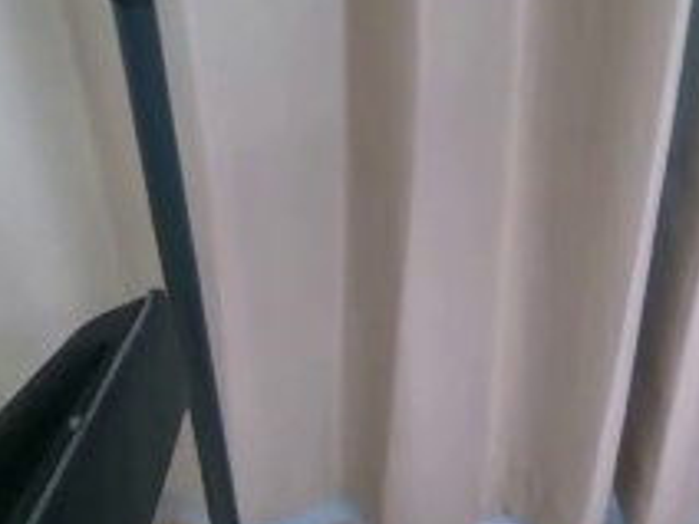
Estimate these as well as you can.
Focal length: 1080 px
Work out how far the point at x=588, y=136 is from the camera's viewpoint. The depth is 90.7 cm.
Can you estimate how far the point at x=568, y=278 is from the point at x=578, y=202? Around 8.4 cm.
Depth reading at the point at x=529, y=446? About 115.8 cm from the camera.
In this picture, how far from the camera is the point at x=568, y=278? Close to 100.0 cm.
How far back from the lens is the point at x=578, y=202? I'd say 95.0 cm.
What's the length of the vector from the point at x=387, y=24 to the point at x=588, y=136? I get 19.6 cm.
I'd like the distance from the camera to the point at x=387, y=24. 84.3 cm, roughly.
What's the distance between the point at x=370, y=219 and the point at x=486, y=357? Approximately 21.6 cm.
